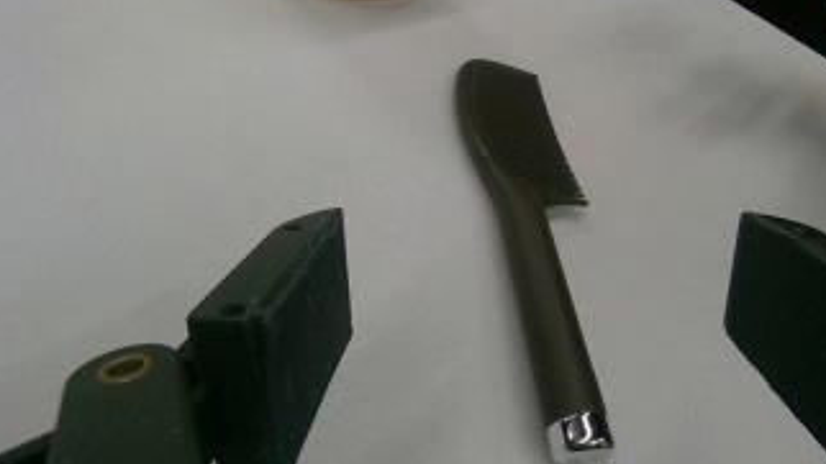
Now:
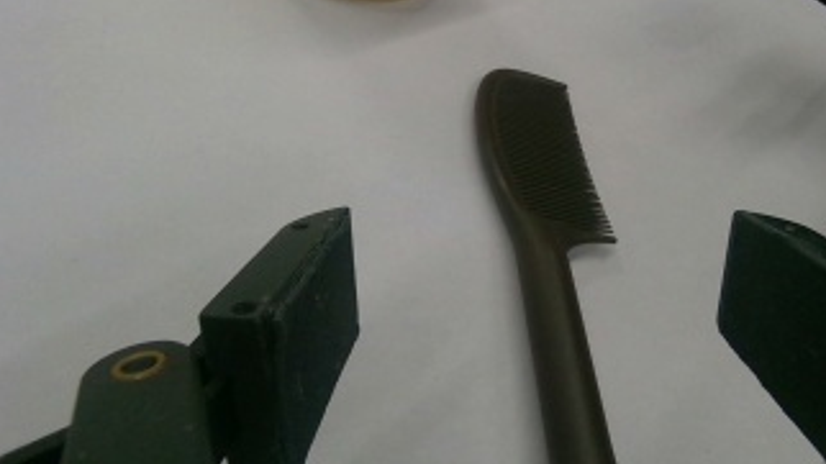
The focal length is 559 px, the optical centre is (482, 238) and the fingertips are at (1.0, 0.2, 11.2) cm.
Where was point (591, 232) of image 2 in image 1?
[566, 196]
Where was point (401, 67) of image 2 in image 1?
[385, 56]
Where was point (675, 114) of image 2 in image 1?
[639, 106]
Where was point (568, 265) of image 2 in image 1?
[546, 219]
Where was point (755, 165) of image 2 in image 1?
[714, 154]
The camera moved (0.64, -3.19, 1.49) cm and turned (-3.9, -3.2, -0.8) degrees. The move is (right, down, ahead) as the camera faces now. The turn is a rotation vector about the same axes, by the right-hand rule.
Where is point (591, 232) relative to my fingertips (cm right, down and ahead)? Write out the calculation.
Match in image 1: (566, 196)
Lens distortion: small
Corrected for the turn = (566, 196) rotated by (3.9, 3.2, 0.8) degrees = (600, 158)
Shift in y = 158 - 232 = -74 px
Pixels from centre = 158 - 238 = -80 px
Depth = (focal length · move down - pixels from centre · move ahead) / shift = (559 · (-3.19) - (-80) · 1.49) / (-74) = (-1783.21 - (-119.2)) / (-74) = -1664.01 / (-74) = 22.5 cm
Right of the camera = (x - centre x) · depth / focal length = (591 - 482) · 22.5 / 559 = 4.4 cm
Down from the camera = (y - centre y) · depth / focal length = (232 - 238) · 22.5 / 559 = -0.2 cm
From the fingertips = (right, down, depth) - fingertips = (4.4, -0.2, 22.5) - (1.0, 0.2, 11.2) = (3.4, -0.4, 11.3) cm
If I closed now, would that point be between the fingertips? no
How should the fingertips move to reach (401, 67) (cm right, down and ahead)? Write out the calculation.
Match in image 1: (385, 56)
Lens distortion: small
Corrected for the turn = (385, 56) rotated by (3.9, 3.2, 0.8) degrees = (418, 13)
Shift in y = 13 - 67 = -54 px
Pixels from centre = 13 - 238 = -225 px
Depth = (focal length · move down - pixels from centre · move ahead) / shift = (559 · (-3.19) - (-225) · 1.49) / (-54) = (-1783.21 - (-335.25)) / (-54) = -1447.96 / (-54) = 26.8 cm
Right of the camera = (x - centre x) · depth / focal length = (401 - 482) · 26.8 / 559 = -3.9 cm
Down from the camera = (y - centre y) · depth / focal length = (67 - 238) · 26.8 / 559 = -8.2 cm
From the fingertips = (right, down, depth) - fingertips = (-3.9, -8.2, 26.8) - (1.0, 0.2, 11.2) = (-4.9, -8.4, 15.6) cm
If I closed now, would that point be between the fingertips? no
